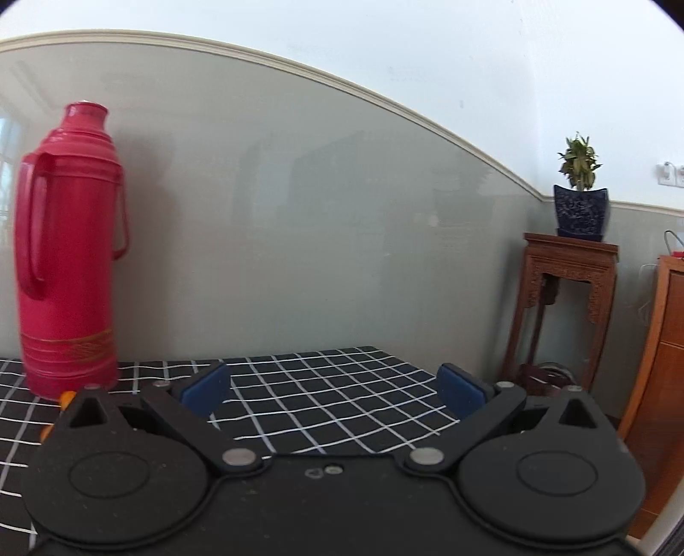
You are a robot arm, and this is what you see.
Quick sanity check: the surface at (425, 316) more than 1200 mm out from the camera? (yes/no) no
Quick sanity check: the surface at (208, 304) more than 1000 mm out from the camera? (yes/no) no
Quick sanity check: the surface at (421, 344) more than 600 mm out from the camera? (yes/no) yes
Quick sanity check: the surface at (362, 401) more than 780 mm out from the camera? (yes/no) no
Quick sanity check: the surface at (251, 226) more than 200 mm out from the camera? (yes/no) yes
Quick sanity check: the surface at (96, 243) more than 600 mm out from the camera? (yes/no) no
